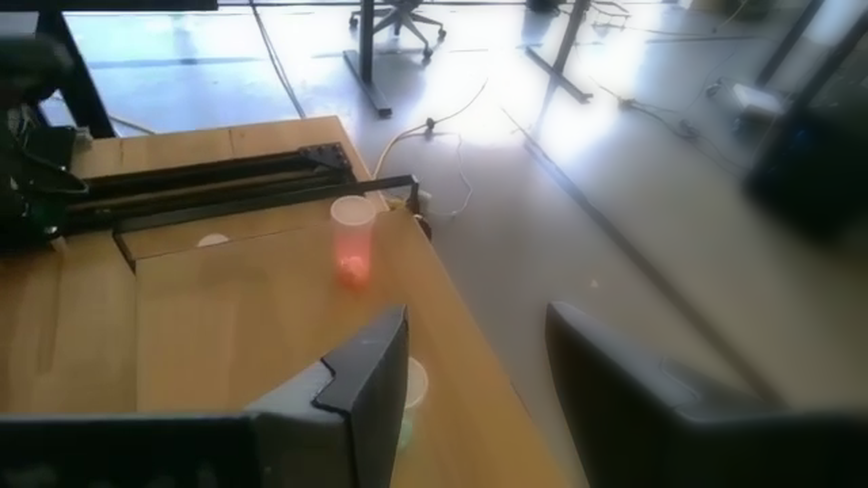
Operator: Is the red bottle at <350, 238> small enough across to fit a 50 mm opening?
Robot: Yes.
